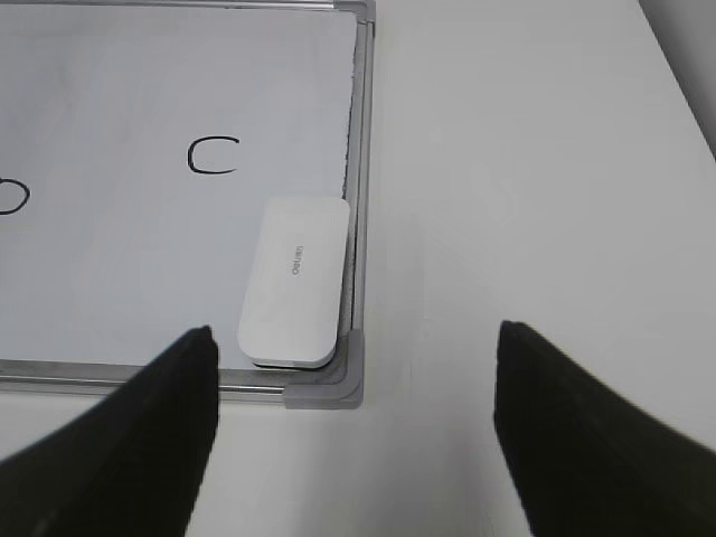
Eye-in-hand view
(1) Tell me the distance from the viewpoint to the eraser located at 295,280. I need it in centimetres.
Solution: 35.3
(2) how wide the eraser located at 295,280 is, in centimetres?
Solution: 6.0
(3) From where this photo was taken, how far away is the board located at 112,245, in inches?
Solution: 15.9
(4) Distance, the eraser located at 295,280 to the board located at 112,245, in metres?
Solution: 0.150
